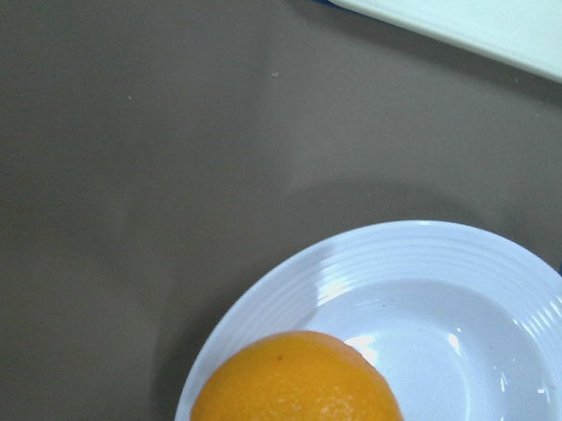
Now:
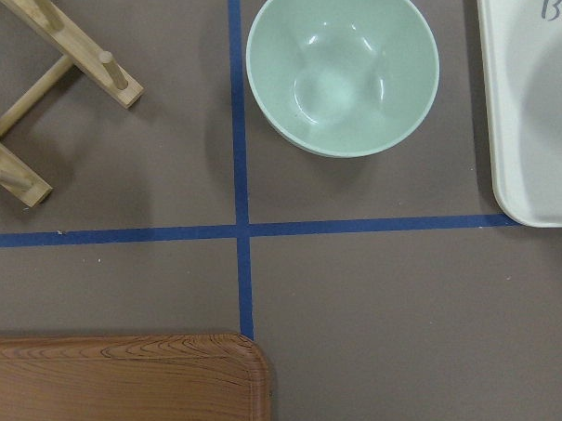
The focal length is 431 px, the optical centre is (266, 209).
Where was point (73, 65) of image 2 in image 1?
out of view
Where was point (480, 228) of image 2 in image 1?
out of view
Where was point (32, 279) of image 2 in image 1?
out of view
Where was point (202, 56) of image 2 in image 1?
out of view
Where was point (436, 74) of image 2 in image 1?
out of view
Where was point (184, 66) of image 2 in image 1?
out of view
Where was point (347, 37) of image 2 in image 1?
out of view
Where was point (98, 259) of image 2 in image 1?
out of view
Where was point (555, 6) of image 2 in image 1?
out of view
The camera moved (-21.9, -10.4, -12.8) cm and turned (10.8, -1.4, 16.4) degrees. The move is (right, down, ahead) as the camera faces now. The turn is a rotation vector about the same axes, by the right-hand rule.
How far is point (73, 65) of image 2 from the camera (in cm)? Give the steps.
Same point in image 1: out of view, so can't triangulate
Estimated depth: about 33.6 cm
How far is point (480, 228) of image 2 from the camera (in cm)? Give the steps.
Same point in image 1: out of view, so can't triangulate
Estimated depth: about 34.6 cm
